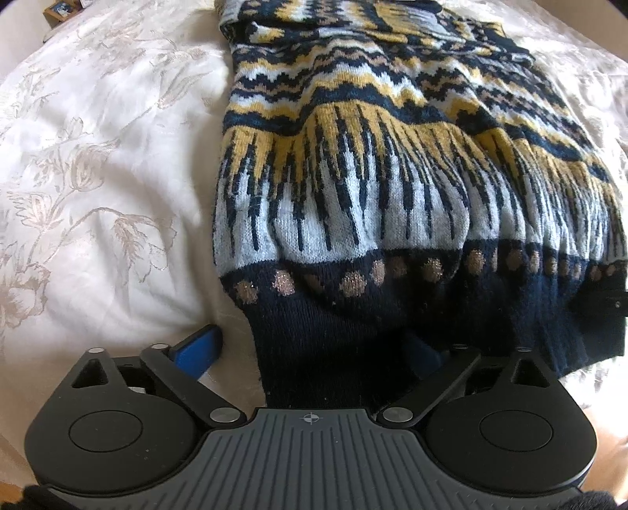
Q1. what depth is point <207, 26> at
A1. 23.0cm

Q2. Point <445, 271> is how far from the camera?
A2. 11.7cm

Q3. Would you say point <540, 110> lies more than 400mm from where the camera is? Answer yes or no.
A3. No

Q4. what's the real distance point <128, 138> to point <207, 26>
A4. 19.1cm

